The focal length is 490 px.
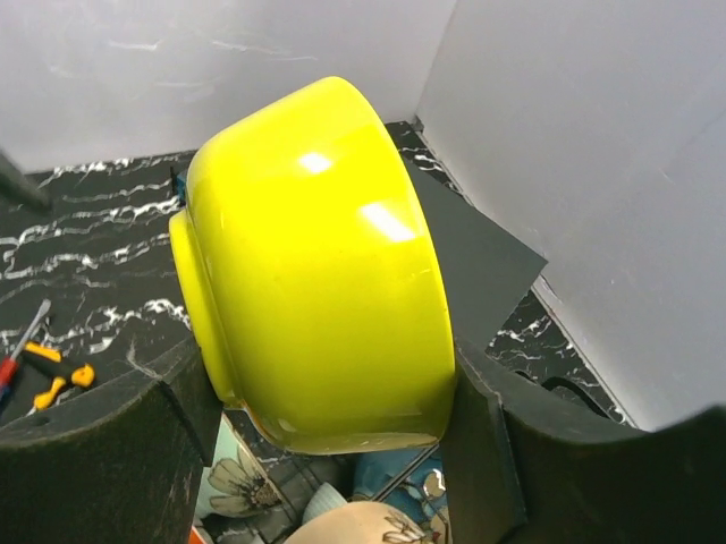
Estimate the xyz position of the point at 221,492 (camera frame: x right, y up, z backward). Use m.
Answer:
(-0.111, -0.174, -0.382)

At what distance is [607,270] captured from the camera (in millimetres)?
654

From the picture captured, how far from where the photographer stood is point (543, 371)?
2.143 ft

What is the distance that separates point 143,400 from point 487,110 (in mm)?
770

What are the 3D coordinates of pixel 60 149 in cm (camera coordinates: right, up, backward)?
(-40.8, 16.6, -65.5)

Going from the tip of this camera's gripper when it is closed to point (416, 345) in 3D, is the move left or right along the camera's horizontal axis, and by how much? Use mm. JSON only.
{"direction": "right", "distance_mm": 21}

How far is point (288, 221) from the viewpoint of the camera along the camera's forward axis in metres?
0.103

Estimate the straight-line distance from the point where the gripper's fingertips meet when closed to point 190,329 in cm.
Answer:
45.7

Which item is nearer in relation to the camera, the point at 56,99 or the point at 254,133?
the point at 254,133

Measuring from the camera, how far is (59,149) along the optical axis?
2.148 ft

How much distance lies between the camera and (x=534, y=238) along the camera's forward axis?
74.6cm

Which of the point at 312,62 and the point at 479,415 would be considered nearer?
the point at 479,415

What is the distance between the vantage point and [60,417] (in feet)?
0.254

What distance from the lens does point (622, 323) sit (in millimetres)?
650

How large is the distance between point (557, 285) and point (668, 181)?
216 mm

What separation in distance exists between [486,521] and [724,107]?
57.6 cm

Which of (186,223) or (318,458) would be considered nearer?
(186,223)

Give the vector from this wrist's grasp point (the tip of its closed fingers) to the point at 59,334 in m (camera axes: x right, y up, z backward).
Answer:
(-0.318, -0.049, -0.373)

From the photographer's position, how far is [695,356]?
57.6 centimetres

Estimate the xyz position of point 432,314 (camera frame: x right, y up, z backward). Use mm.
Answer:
(15, -9, -104)

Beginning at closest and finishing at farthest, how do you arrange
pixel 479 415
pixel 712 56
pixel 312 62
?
pixel 479 415, pixel 712 56, pixel 312 62

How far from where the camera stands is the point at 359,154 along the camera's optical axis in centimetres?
10.7

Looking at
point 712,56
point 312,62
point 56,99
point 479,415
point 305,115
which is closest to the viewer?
point 479,415

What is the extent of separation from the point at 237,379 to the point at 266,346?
0.051ft

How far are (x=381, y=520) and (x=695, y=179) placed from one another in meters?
0.515

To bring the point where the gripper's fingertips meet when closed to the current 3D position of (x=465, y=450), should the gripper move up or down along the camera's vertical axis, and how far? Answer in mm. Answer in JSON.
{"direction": "down", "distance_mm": 20}

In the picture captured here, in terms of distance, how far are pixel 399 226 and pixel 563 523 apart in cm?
6.1
